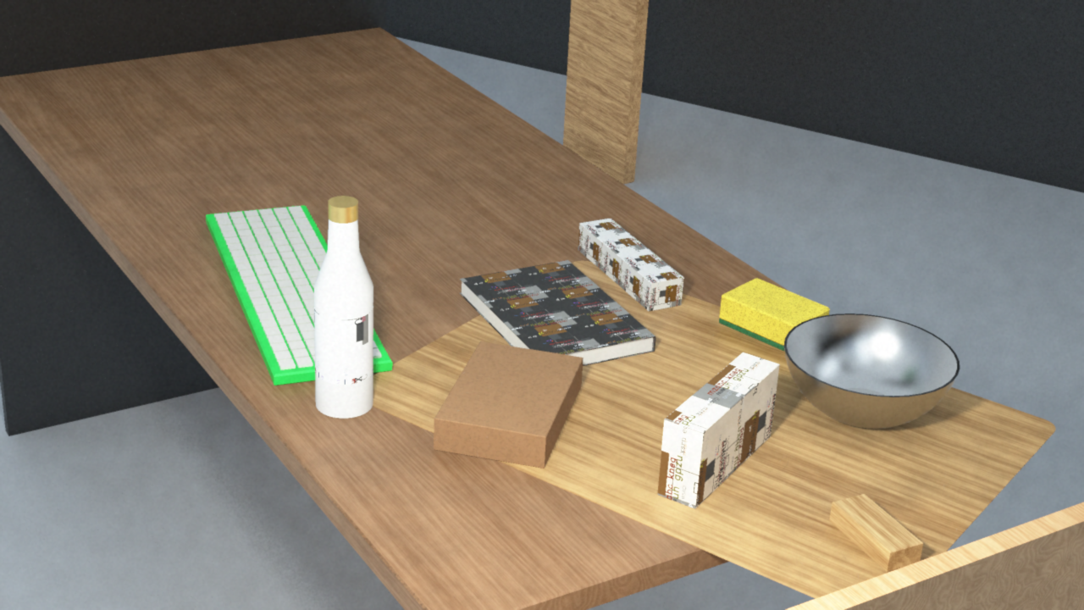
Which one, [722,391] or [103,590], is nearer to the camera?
[722,391]

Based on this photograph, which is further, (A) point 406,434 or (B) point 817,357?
(B) point 817,357

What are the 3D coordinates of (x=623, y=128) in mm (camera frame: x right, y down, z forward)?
(191, -413, 3941)

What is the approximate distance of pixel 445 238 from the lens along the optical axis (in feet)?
7.08

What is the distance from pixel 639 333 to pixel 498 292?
18.4 cm

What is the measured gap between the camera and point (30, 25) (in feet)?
8.53

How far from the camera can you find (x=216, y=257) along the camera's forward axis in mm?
2077

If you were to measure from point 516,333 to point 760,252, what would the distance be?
1.88m

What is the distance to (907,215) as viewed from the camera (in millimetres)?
3912

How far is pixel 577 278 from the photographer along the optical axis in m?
2.02

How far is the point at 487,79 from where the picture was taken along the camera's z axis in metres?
4.62

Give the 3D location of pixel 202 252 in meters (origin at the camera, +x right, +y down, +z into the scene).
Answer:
(-0.420, -0.064, 2.086)

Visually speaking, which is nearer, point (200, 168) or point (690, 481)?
point (690, 481)

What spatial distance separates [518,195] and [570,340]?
1.499ft

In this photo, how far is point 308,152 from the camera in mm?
2396

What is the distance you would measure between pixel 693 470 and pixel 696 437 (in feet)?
0.12

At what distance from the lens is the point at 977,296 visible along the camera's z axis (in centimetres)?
354.7

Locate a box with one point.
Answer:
(509, 404)
